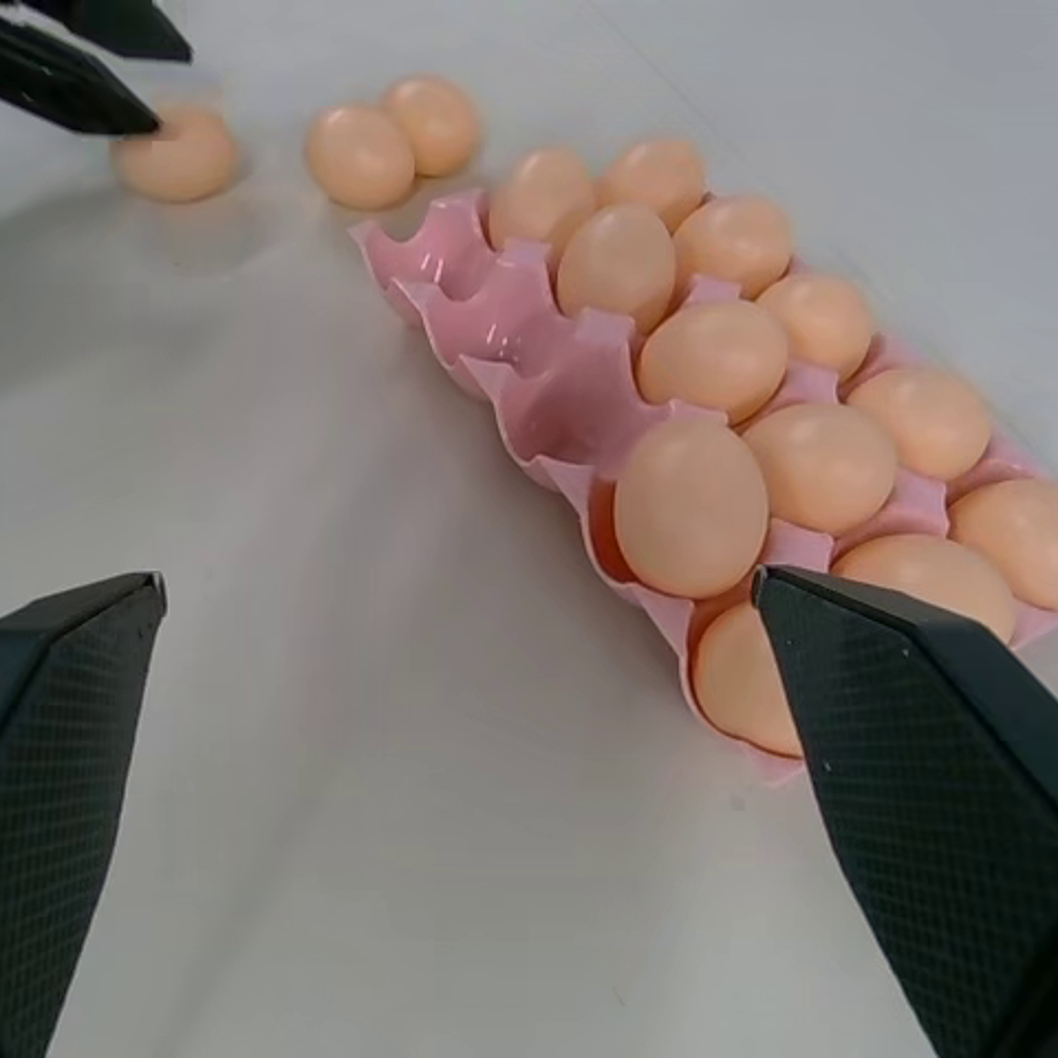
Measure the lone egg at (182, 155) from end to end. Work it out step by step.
Actual span ≈ 4.9 cm
Opposite edges: (130, 189), (228, 126)
Apparent span = sqrt((228 - 130)^2 + (189 - 126)^2) = 117 px
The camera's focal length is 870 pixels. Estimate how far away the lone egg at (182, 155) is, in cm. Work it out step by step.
Distance = focal length * actual span / apparent span = 870 * 4.9 / 117 = 36.4 cm
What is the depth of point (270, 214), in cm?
36.7
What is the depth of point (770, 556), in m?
0.224
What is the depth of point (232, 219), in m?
0.364
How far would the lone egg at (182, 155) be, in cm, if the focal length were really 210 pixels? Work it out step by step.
Distance = focal length * actual span / apparent span = 210 * 4.9 / 117 = 8.8 cm
